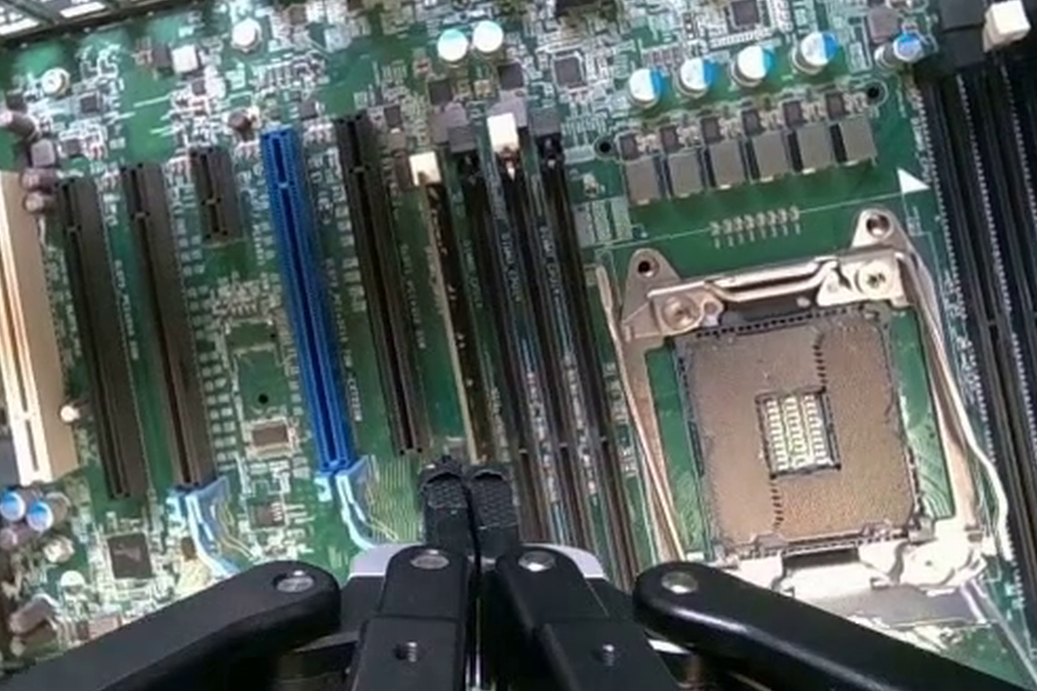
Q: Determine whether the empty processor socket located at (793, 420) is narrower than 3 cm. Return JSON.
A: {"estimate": false}
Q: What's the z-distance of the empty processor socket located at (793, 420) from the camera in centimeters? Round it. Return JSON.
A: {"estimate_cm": 20}
